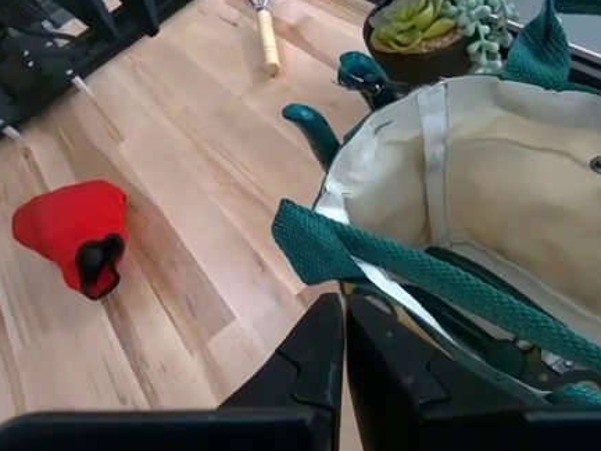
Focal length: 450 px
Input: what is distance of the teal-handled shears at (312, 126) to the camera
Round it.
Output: Roughly 19 centimetres from the viewpoint.
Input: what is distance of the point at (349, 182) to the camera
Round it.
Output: Roughly 21 centimetres from the viewpoint.
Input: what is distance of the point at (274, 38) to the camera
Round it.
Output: Roughly 50 centimetres from the viewpoint.
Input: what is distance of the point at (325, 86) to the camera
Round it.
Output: Roughly 45 centimetres from the viewpoint.
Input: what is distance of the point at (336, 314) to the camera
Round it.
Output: Roughly 9 centimetres from the viewpoint.
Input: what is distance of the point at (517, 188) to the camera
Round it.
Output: Roughly 23 centimetres from the viewpoint.
